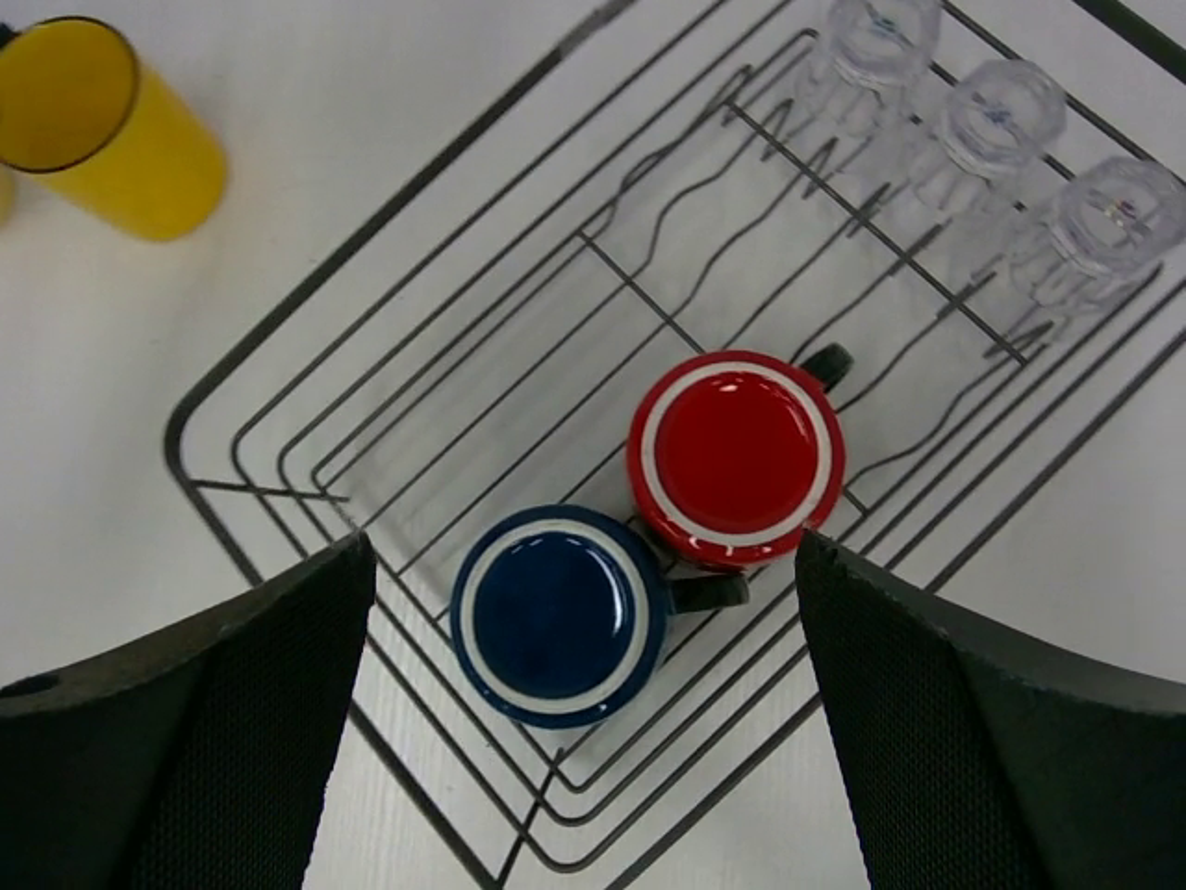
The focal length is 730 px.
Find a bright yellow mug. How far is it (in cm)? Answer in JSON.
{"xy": [93, 121], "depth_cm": 41.7}
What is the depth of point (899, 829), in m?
0.097
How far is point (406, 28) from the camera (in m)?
0.443
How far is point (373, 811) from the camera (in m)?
0.363
